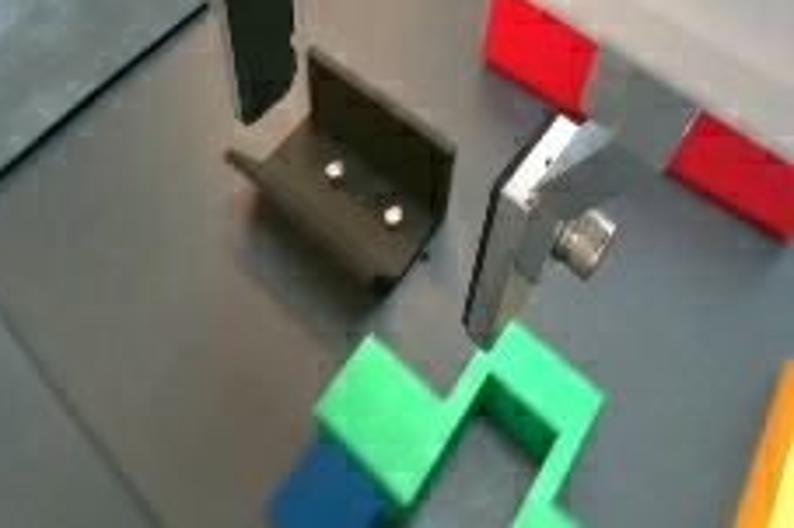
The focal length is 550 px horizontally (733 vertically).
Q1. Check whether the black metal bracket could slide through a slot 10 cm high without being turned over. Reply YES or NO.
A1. YES

